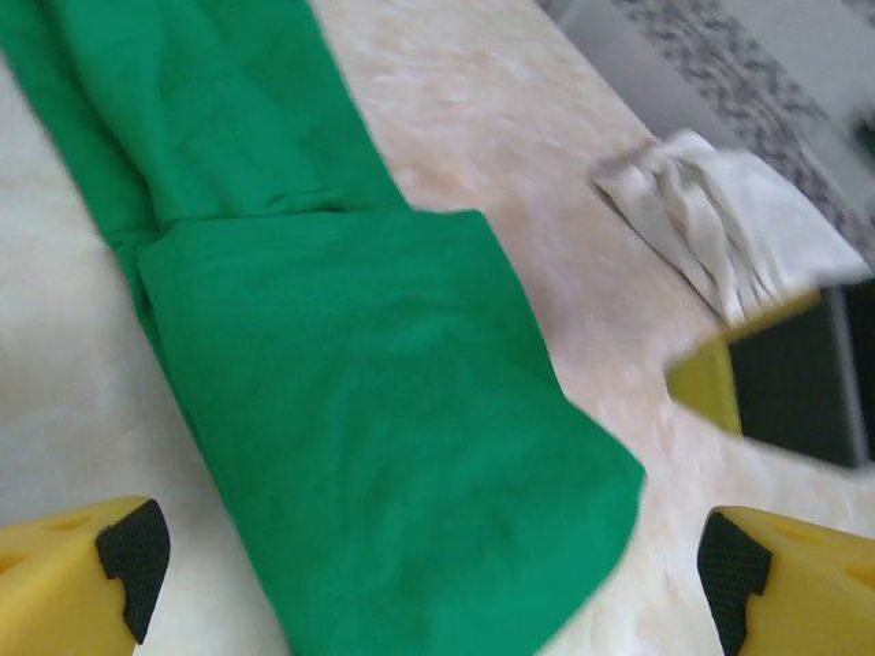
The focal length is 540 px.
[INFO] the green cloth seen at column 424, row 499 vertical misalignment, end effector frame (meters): 0.07 down
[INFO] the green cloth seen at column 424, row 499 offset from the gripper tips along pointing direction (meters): 0.08
